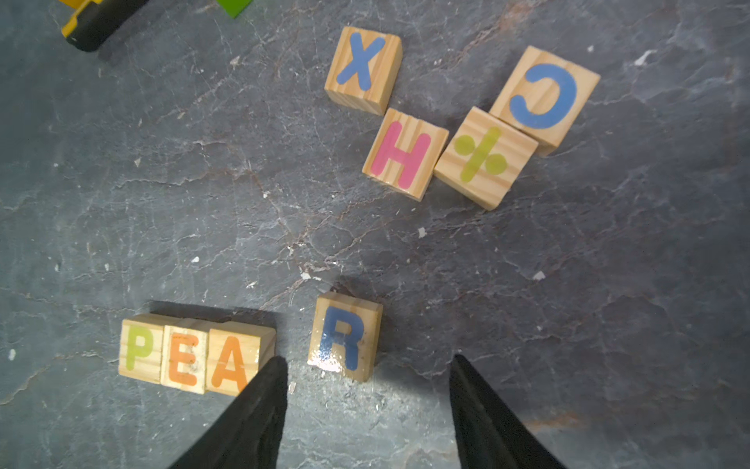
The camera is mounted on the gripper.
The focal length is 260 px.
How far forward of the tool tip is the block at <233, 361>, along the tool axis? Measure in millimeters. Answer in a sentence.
In the pointing direction, the distance still to close between the jaws and the block at <233, 361> is 27 millimeters.
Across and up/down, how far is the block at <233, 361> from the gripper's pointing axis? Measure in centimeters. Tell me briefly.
It's 6.8 centimeters to the left and 2.7 centimeters down.
